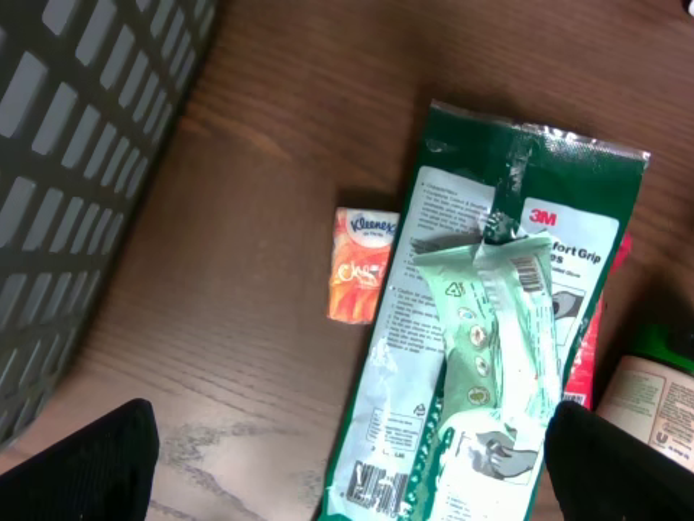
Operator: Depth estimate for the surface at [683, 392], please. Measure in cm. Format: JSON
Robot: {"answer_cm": 28.5}
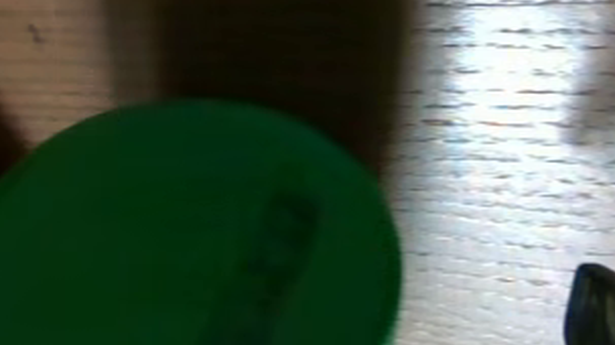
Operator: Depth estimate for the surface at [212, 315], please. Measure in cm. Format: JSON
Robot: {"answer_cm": 8.8}
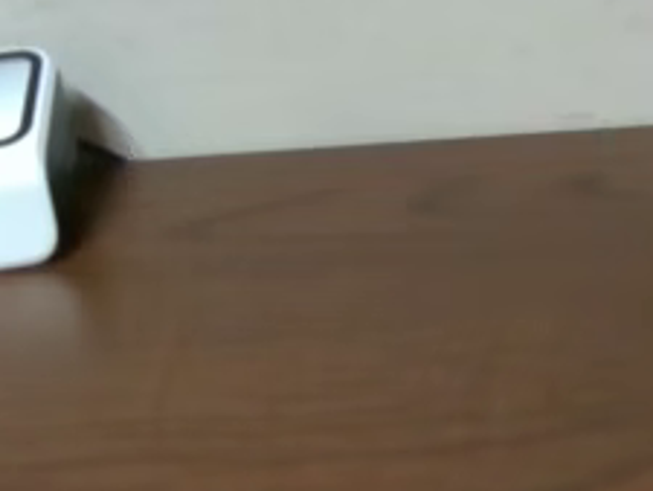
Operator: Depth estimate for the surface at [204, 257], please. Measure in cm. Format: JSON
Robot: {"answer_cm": 50.7}
